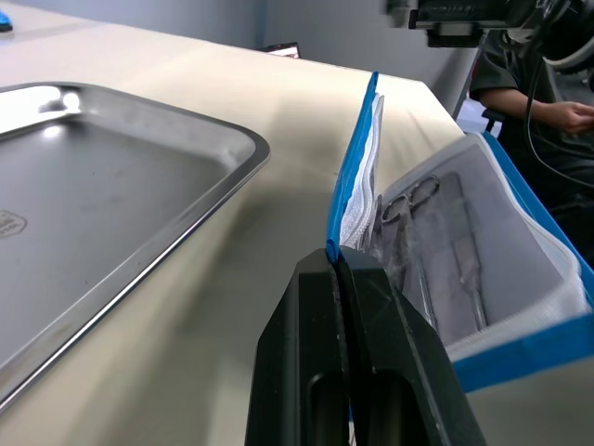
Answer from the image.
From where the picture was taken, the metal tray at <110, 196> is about 23.0 centimeters away.
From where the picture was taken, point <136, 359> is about 13.9 centimeters away.
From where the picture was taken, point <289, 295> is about 7.3 centimeters away.
